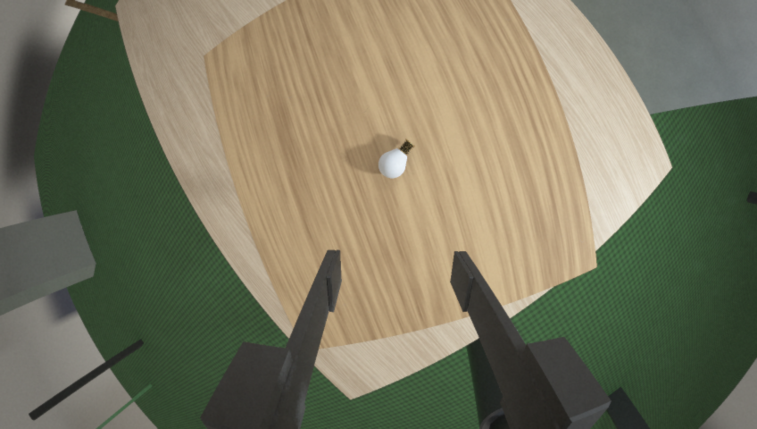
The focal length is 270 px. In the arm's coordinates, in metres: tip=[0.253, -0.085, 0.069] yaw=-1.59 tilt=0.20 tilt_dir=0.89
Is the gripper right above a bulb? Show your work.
Bulb: at (395, 160)
Spot straight below the gripper: (409, 224)
Gap right in the image ≈ -0.013 m
Gap up in the image ≈ 0.062 m
Image right, in the arm's axes = (cos(yaw), sin(yaw)) = (cos(-1.59), sin(-1.59)) = (-0.019, -1.000)
Image up, in the arm's axes = (-sin(yaw), cos(yaw)) = (1.000, -0.019)
Move = gap right * image right + gap up * image up = -0.013 * (-0.019, -1.000) + 0.062 * (1.000, -0.019) = (0.062, 0.012) m
New position = tip + move = (0.253, -0.085) + (0.062, 0.012) = (0.315, -0.073) m
Length of the move = sqrt(0.062^2 + 0.012^2) = 0.063 m
Lined up (within 0.02 m)? 0.063 >= 0.02, so no
